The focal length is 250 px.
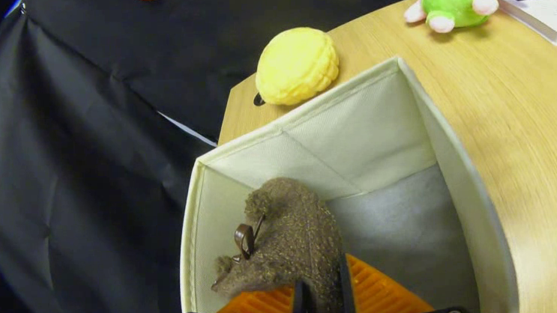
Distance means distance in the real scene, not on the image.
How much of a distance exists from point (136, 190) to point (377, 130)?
2.504 ft

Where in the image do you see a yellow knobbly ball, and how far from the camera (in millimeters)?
[295, 65], 355 millimeters

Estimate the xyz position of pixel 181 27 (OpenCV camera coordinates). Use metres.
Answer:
(-0.300, -0.423, 0.583)

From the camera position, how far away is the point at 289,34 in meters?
0.379

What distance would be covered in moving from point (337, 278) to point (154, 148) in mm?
799

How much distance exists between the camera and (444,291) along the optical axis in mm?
154

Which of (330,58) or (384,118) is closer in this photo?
(384,118)

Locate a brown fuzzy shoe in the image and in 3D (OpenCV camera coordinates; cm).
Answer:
[288,234], at (0.4, 5.0, 13.3)

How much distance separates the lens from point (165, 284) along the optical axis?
631mm

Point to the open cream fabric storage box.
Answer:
(456, 155)

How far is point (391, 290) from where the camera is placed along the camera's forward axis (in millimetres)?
84

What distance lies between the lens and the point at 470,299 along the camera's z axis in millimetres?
131

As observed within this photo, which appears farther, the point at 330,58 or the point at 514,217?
the point at 330,58

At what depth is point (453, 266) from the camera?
0.527 feet

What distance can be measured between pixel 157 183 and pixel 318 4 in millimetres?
783

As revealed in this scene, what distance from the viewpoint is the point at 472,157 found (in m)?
0.204

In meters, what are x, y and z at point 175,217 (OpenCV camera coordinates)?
(-0.357, 0.233, 0.765)

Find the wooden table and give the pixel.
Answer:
[553, 125]

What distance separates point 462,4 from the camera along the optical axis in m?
0.212

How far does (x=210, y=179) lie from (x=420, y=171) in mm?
199

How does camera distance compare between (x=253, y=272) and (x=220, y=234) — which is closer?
(x=253, y=272)
